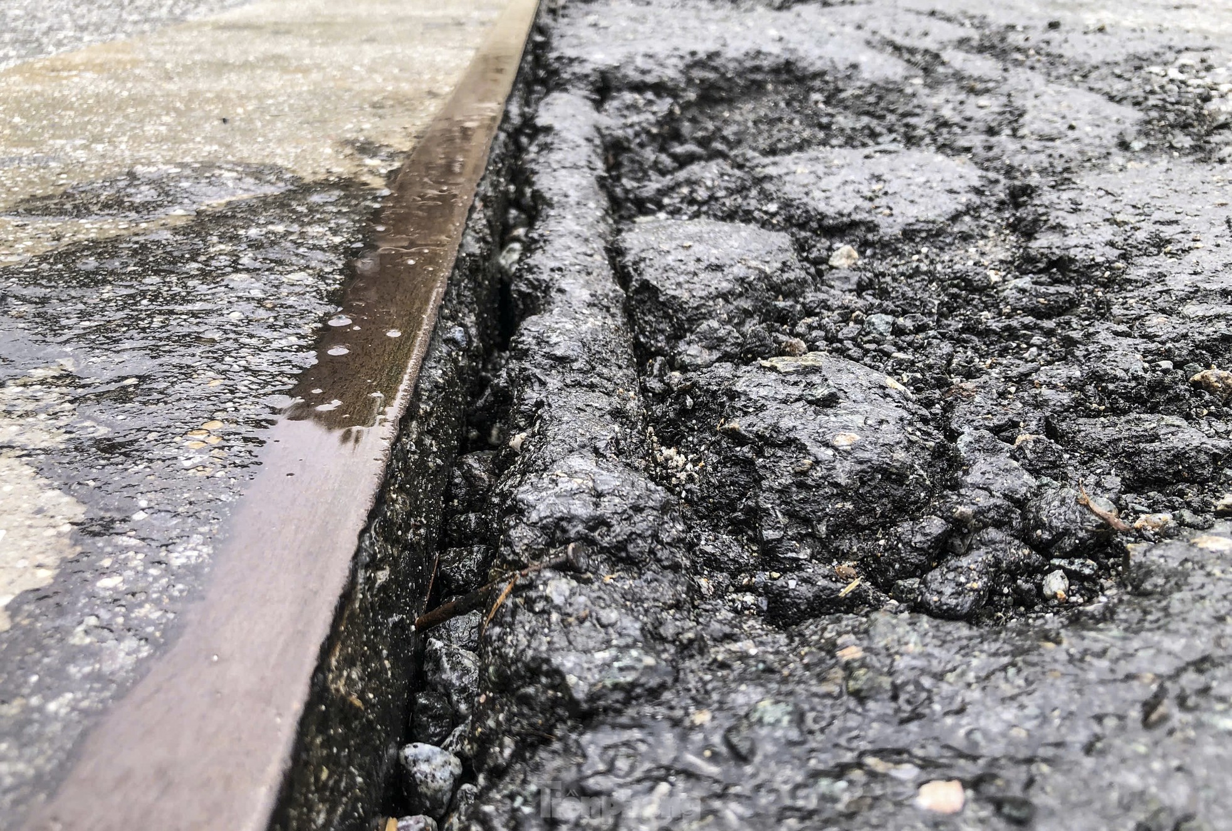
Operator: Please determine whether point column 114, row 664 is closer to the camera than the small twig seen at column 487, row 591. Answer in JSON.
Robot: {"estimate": true}
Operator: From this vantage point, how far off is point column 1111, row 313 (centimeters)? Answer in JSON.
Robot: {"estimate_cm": 42.1}
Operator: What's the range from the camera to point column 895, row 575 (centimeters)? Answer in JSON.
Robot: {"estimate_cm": 33.1}
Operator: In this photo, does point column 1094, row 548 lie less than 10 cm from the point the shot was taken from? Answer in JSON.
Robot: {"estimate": false}
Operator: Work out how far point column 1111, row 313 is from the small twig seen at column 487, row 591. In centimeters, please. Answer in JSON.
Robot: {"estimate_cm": 30.6}
